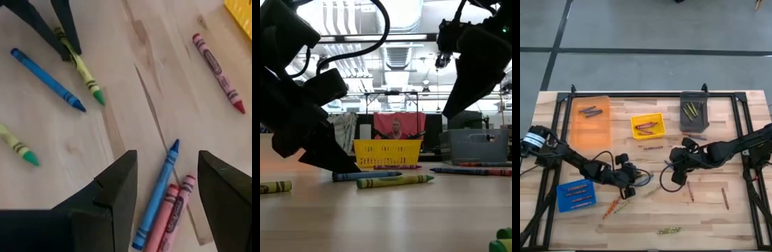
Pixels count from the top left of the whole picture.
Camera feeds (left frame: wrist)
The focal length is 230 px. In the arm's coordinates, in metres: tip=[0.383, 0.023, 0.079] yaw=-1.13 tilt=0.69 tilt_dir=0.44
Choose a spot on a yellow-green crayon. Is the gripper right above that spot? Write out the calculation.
Yellow-green crayon: pixel (79, 66)
Going straight down, the gripper lands at: (162, 178)
Offset right in the image: about -0.077 m
Offset up in the image: about 0.099 m
Image right, in the arm's axes = (cos(yaw), sin(yaw)) = (cos(-1.13), sin(-1.13)) = (0.427, -0.904)
Image up, in the arm's axes = (-sin(yaw), cos(yaw)) = (0.904, 0.427)
Move = offset right * image right + offset up * image up = -0.077 * (0.427, -0.904) + 0.099 * (0.904, 0.427) = (0.057, 0.112) m
Goal = tip + move = (0.383, 0.023) + (0.057, 0.112) = (0.440, 0.135) m
Distance to move = sqrt(0.057^2 + 0.112^2) = 0.126 m
Lined up (within 0.02 m)? 0.126 >= 0.02, so no
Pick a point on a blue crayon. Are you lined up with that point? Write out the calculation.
Blue crayon: pixel (159, 185)
Going straight down, the gripper lands at: (162, 178)
Offset right in the image: about -0.003 m
Offset up in the image: about -0.006 m
Image right, in the arm's axes = (cos(yaw), sin(yaw)) = (cos(-1.13), sin(-1.13)) = (0.427, -0.904)
Image up, in the arm's axes = (-sin(yaw), cos(yaw)) = (0.904, 0.427)
Move = offset right * image right + offset up * image up = -0.003 * (0.427, -0.904) + (-0.006) * (0.904, 0.427) = (-0.007, 0.000) m
Goal = tip + move = (0.383, 0.023) + (-0.007, 0.000) = (0.376, 0.023) m
Distance to move = sqrt((-0.007)^2 + 0.000^2) = 0.007 m
Lined up (within 0.02 m)? 0.007 < 0.02, so yes
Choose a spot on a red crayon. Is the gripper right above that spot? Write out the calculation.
Red crayon: pixel (218, 70)
Going straight down, the gripper lands at: (162, 178)
Offset right in the image: about 0.054 m
Offset up in the image: about 0.101 m
Image right, in the arm's axes = (cos(yaw), sin(yaw)) = (cos(-1.13), sin(-1.13)) = (0.427, -0.904)
Image up, in the arm's axes = (-sin(yaw), cos(yaw)) = (0.904, 0.427)
Move = offset right * image right + offset up * image up = 0.054 * (0.427, -0.904) + 0.101 * (0.904, 0.427) = (0.114, -0.006) m
Goal = tip + move = (0.383, 0.023) + (0.114, -0.006) = (0.497, 0.017) m
Distance to move = sqrt(0.114^2 + (-0.006)^2) = 0.114 m
Lined up (within 0.02 m)? 0.114 >= 0.02, so no
